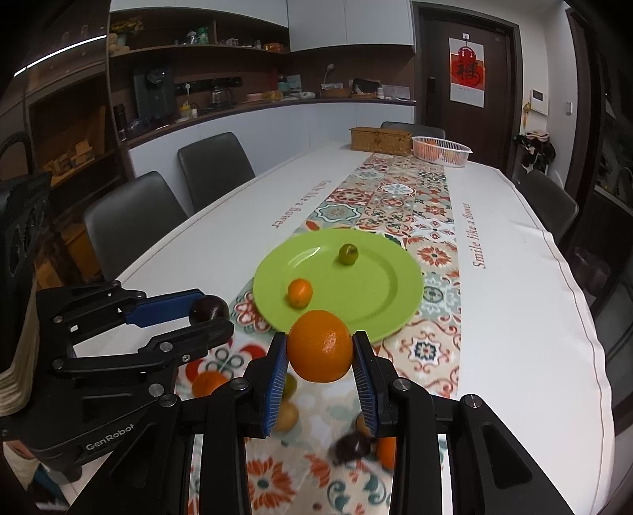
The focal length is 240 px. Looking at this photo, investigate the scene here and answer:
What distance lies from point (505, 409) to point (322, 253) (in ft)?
1.061

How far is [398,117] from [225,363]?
1.964 meters

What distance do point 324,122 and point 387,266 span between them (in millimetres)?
1908

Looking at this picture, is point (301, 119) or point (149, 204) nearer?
point (149, 204)

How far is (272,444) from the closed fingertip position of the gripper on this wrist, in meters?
0.130

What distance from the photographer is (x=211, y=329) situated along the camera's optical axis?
0.408 ft

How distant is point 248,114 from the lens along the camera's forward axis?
1185 millimetres

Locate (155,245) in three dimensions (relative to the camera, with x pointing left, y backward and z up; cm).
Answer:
(36.0, -44.4, 5.9)

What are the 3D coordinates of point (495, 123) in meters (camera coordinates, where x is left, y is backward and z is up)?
(-1.606, -1.480, 1.362)

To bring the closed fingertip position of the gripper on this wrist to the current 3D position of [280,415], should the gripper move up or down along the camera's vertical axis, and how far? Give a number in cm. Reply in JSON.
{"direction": "down", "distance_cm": 8.0}

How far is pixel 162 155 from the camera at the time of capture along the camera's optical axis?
0.797m

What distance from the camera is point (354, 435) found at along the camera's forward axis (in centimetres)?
16.2

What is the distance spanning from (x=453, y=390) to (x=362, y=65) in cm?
233.1

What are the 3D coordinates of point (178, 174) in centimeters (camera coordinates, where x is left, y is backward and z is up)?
(64.1, -90.5, 44.2)

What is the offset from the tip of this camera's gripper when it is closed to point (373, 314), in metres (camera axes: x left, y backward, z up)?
(-0.060, -0.143, -0.011)

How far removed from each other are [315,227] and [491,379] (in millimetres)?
371

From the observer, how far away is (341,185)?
0.617m

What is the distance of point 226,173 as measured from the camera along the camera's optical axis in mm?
1044

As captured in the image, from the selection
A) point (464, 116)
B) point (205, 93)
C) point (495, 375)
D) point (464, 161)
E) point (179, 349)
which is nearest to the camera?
point (179, 349)

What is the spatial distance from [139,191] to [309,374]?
3.039 ft

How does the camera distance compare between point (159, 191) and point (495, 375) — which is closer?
point (495, 375)

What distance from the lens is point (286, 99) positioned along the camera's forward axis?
1.723 metres

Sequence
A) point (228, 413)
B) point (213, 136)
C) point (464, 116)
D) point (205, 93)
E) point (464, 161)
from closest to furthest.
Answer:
point (228, 413) < point (464, 161) < point (213, 136) < point (205, 93) < point (464, 116)

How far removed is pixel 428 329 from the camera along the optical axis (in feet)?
0.847

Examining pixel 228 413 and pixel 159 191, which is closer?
pixel 228 413

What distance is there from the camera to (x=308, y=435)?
0.179 m

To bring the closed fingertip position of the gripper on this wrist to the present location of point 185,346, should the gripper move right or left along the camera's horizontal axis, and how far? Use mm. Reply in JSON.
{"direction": "left", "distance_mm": 68}
